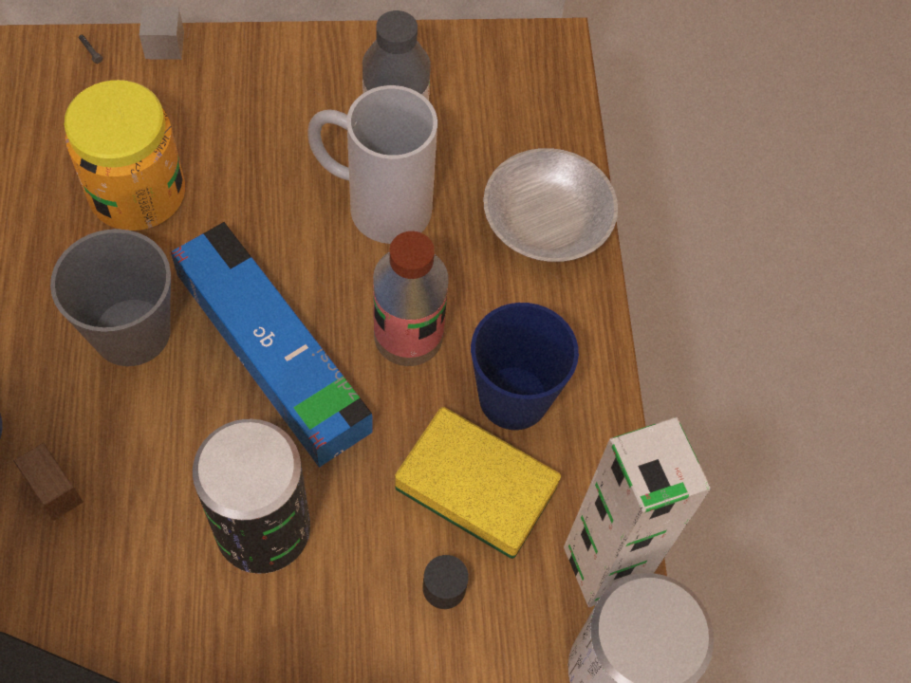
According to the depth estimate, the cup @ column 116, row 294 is ninety-three centimetres from the camera.
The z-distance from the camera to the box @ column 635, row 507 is sixty-eight centimetres.
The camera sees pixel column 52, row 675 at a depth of eighty centimetres.
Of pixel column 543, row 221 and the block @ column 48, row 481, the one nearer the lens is the block @ column 48, row 481.
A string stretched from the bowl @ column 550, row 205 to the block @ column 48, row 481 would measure forty-four centimetres.
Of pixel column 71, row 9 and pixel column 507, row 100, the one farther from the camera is pixel column 71, row 9.
